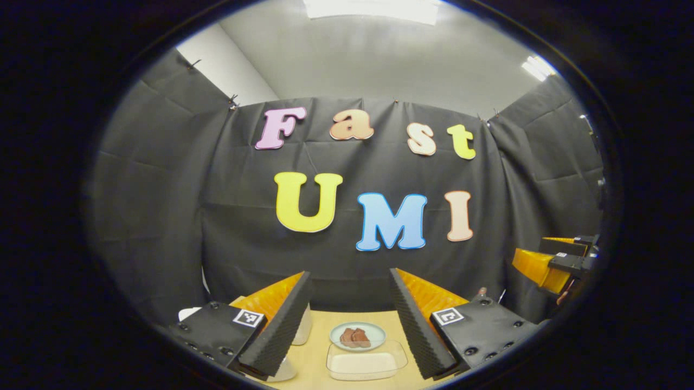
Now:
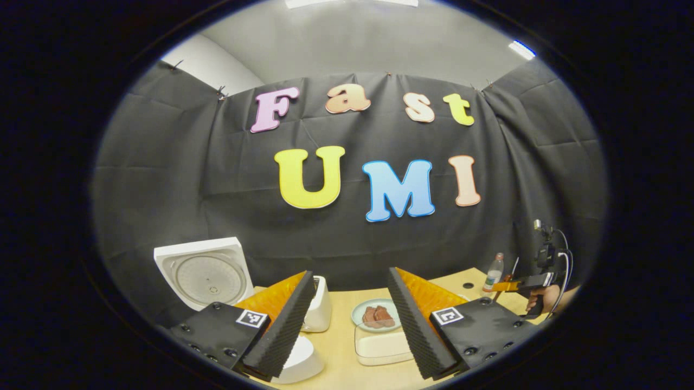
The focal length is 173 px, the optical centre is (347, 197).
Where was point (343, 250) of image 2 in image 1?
[330, 274]
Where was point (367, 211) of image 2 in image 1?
[358, 240]
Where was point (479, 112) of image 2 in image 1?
[481, 145]
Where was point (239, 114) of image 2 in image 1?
[246, 127]
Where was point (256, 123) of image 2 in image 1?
[262, 140]
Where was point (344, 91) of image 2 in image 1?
[349, 117]
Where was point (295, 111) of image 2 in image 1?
[300, 132]
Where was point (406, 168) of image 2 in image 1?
[401, 202]
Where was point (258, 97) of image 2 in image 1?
[267, 113]
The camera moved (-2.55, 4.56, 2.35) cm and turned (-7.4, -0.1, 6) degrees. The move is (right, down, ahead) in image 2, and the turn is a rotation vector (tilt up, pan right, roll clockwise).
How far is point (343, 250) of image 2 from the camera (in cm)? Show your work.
Match in image 1: (330, 274)
Lens distortion: too large to triangulate
Depth by eye ~ 80.7 cm
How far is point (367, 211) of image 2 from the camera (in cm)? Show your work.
Match in image 1: (358, 240)
Lens distortion: small
With the camera's turn undone = (358, 240) rotated by (7.4, 0.1, -6) degrees = (361, 216)
Shift in x = 361 - 367 = -6 px, too small to triangulate
Depth by eye ~ 81.1 cm
